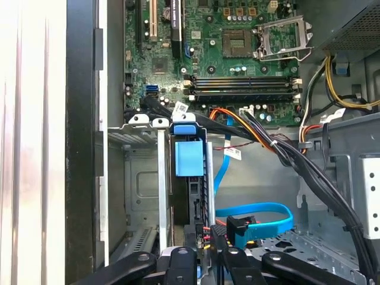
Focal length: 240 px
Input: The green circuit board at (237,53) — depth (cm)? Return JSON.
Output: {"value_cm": 33.0}
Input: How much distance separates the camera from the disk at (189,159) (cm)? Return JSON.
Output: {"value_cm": 17.8}
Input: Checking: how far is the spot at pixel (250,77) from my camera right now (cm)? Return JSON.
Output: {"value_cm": 32.3}
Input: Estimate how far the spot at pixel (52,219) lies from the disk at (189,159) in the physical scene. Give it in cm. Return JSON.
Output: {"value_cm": 25.4}
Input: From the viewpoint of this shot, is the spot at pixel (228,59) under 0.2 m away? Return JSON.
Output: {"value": false}
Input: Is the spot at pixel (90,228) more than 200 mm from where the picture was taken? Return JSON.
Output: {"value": false}
